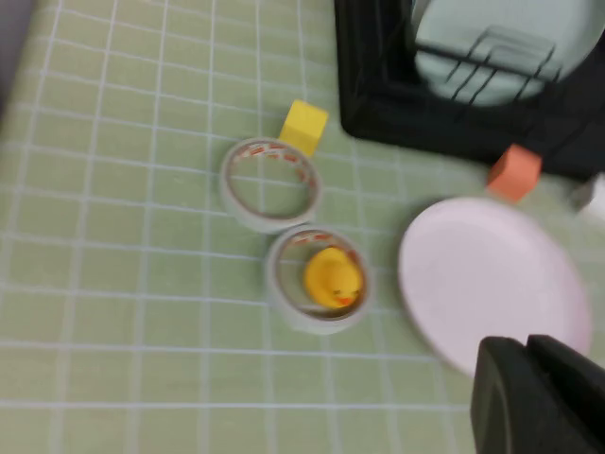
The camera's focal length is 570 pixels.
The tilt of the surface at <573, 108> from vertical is 88 degrees.
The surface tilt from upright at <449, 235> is 89 degrees.
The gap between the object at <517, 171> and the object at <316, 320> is 184 mm.
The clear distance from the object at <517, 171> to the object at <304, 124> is 184 mm.
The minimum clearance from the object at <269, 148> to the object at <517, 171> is 187 mm.
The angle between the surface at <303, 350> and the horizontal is 0 degrees.
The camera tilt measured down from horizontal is 55 degrees.
